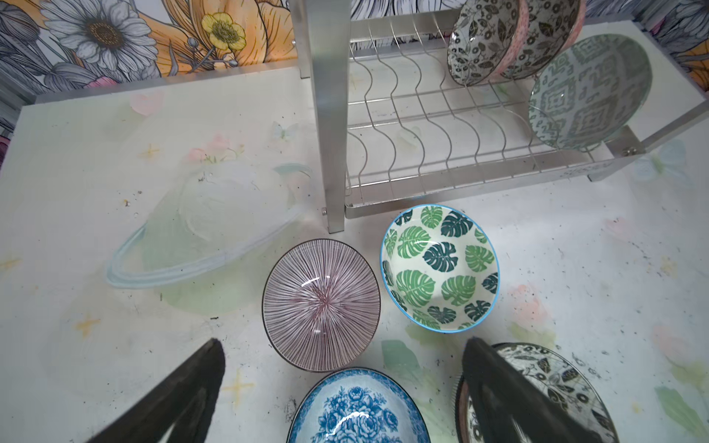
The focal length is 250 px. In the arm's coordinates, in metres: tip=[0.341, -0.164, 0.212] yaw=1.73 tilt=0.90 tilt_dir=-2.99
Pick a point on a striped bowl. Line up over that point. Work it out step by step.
Striped bowl: at (321, 305)
Spot straight below the gripper: (341, 345)
Gap right in the picture ≈ -0.022 m
Gap up in the picture ≈ 0.038 m
Picture right, in the arm's axes = (cos(yaw), sin(yaw)) = (cos(1.73), sin(1.73)) = (-0.159, 0.987)
Picture up, in the arm's axes = (-sin(yaw), cos(yaw)) = (-0.987, -0.159)
Move = gap right × picture right + gap up × picture up = -0.022 × (-0.159, 0.987) + 0.038 × (-0.987, -0.159) = (-0.034, -0.028) m
Goal = tip + move = (0.341, -0.164) + (-0.034, -0.028) = (0.307, -0.192) m
Length of the move = √((-0.034)² + (-0.028)²) = 0.044 m
Already lined up (within 0.02 m)? 0.044 ≥ 0.02, so no
